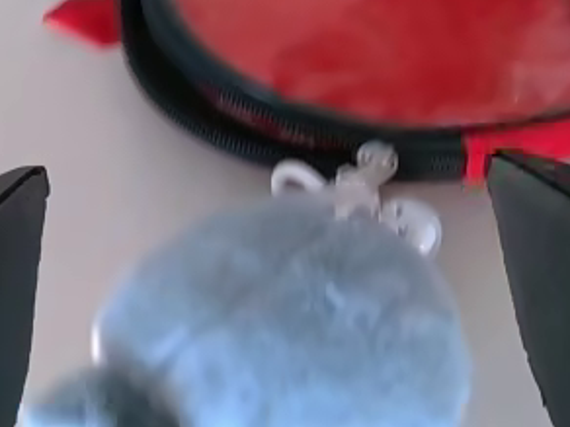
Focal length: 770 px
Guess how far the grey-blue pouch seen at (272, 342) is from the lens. 15.6cm
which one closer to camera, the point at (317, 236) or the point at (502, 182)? the point at (502, 182)
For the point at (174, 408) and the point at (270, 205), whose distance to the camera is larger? the point at (270, 205)
